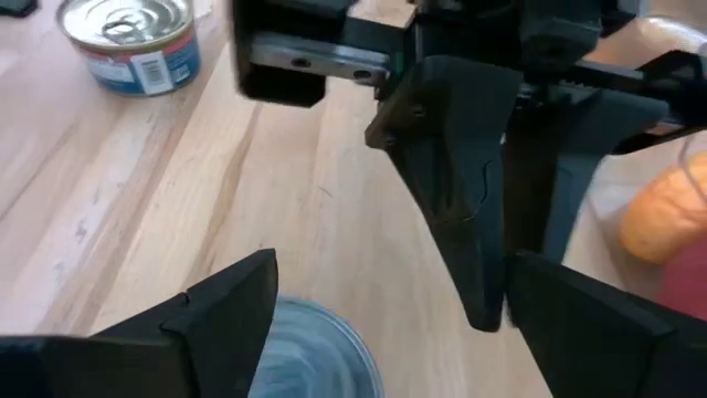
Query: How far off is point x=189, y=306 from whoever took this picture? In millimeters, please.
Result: Maybe 68 millimeters.
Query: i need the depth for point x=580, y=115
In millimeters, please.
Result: Depth: 104 millimeters.
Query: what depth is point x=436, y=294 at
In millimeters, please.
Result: It's roughly 200 millimeters from the lens.
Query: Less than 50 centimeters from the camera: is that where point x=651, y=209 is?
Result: Yes.
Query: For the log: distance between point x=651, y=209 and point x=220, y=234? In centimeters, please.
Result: Approximately 25.4 centimeters.
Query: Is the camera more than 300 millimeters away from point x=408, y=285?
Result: No.
